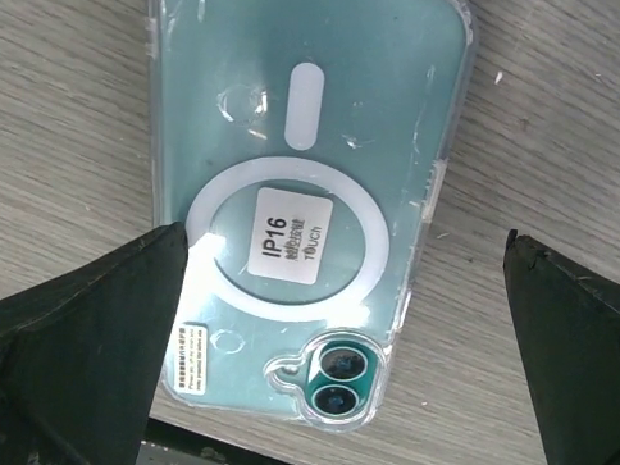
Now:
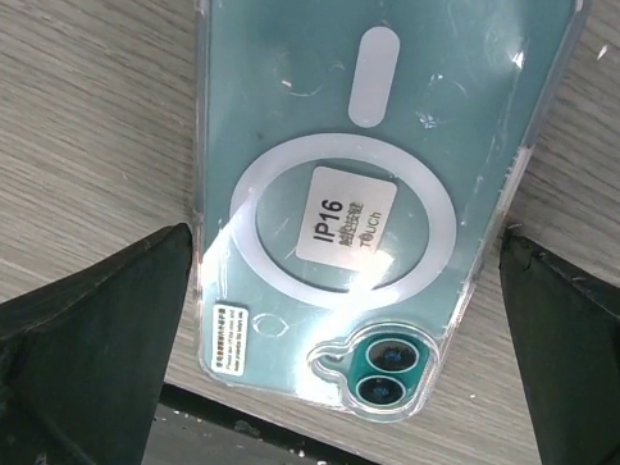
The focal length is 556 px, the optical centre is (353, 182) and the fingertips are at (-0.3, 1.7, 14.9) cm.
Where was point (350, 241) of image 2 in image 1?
[296, 255]
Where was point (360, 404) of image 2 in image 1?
[317, 415]
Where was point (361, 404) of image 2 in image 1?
[318, 415]
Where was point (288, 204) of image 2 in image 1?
[238, 223]
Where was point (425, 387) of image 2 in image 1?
[376, 394]
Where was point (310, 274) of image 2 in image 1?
[262, 289]
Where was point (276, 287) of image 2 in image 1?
[231, 304]
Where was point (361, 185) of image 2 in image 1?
[301, 202]
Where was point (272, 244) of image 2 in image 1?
[225, 261]
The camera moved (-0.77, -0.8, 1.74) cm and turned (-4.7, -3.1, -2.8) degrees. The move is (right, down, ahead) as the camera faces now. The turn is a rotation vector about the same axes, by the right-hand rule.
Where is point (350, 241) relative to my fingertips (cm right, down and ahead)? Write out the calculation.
In image 1: (296, 255)
Lens distortion: small
Without the rotation = (296, 255) rotated by (4.7, 3.1, 2.8) degrees = (324, 207)
Shift in y = 207 - 241 = -34 px
Pixels from centre = 207 - 182 = 25 px
Depth = (focal length × move down - pixels from centre × move ahead) / shift = (556 × (-0.8) - 25 × 1.74) / (-34) = (-444.8 - 43.5) / (-34) = -488.3 / (-34) = 14.4 cm
Right of the camera = (x - centre x) × depth / focal length = (350 - 353) × 14.4 / 556 = -0.1 cm
Down from the camera = (y - centre y) × depth / focal length = (241 - 182) × 14.4 / 556 = 1.5 cm
Offset = (right, down, depth) - fingertips = (-0.1, 1.5, 14.4) - (-0.3, 1.7, 14.9) = (0.2, -0.2, -0.5) cm
Between the fingers? yes
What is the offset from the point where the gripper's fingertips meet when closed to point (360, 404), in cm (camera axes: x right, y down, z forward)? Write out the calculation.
In image 1: (317, 415)
Lens distortion: small
Without the rotation = (317, 415) rotated by (4.7, 3.1, 2.8) degrees = (338, 361)
Shift in y = 361 - 404 = -43 px
Pixels from centre = 361 - 182 = 179 px
Depth = (focal length × move down - pixels from centre × move ahead) / shift = (556 × (-0.8) - 179 × 1.74) / (-43) = (-444.8 - 311.46) / (-43) = -756.26 / (-43) = 17.6 cm
Right of the camera = (x - centre x) × depth / focal length = (360 - 353) × 17.6 / 556 = 0.2 cm
Down from the camera = (y - centre y) × depth / focal length = (404 - 182) × 17.6 / 556 = 7.0 cm
Offset = (right, down, depth) - fingertips = (0.2, 7.0, 17.6) - (-0.3, 1.7, 14.9) = (0.5, 5.3, 2.7) cm
Between the fingers? no
